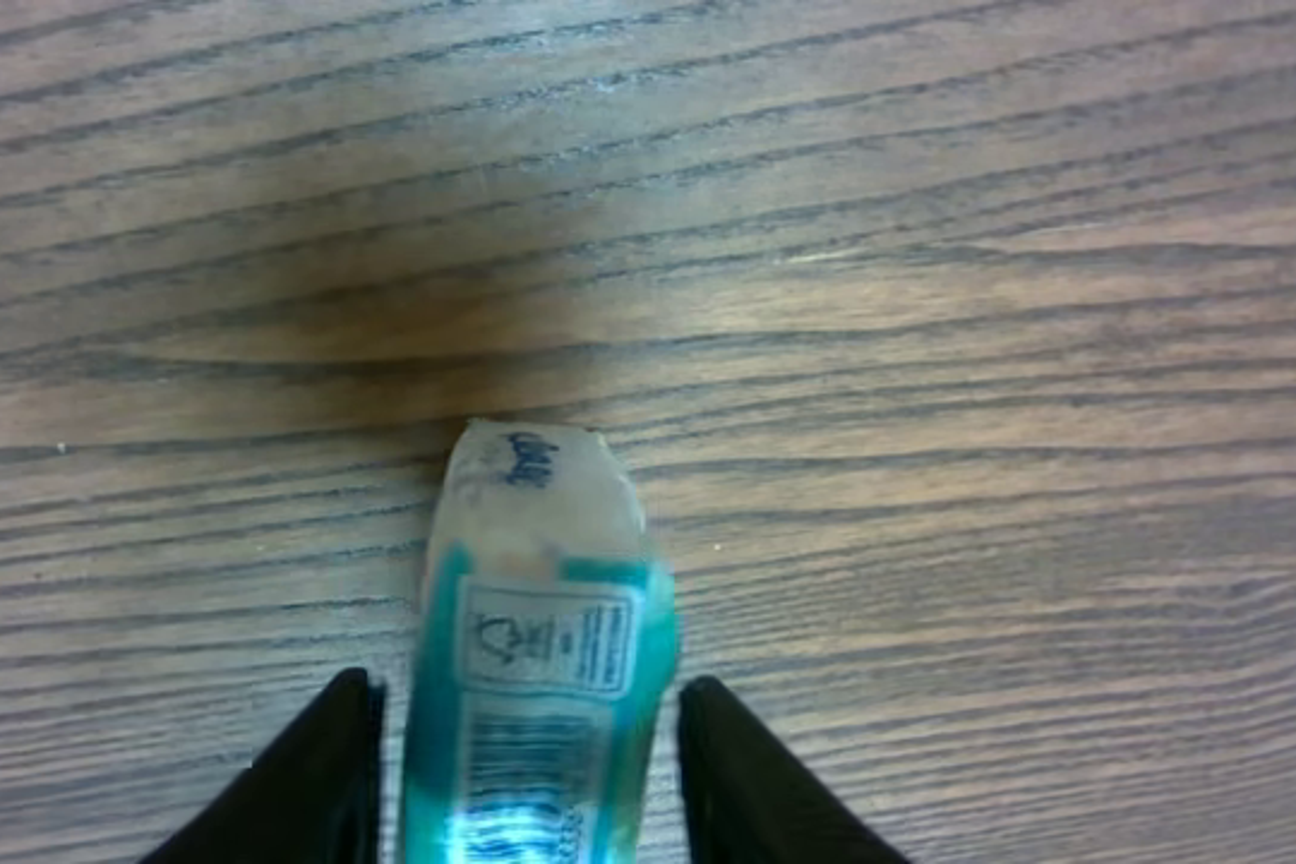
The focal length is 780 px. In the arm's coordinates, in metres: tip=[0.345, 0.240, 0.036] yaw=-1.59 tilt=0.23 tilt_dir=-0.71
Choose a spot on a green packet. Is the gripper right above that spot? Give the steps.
Green packet: pixel (546, 658)
Spot straight below the gripper: (550, 714)
Error right in the picture: about -0.003 m
Error up in the picture: about 0.017 m
Picture right, in the arm's axes = (cos(yaw), sin(yaw)) = (cos(-1.59), sin(-1.59)) = (-0.019, -1.000)
Picture up, in the arm's axes = (-sin(yaw), cos(yaw)) = (1.000, -0.019)
Move = error right * picture right + error up * picture up = -0.003 * (-0.019, -1.000) + 0.017 * (1.000, -0.019) = (0.017, 0.003) m
New position = tip + move = (0.345, 0.240) + (0.017, 0.003) = (0.362, 0.243) m
Length of the move = sqrt(0.017^2 + 0.003^2) = 0.017 m
Lined up (within 0.02 m)? 0.017 < 0.02, so yes
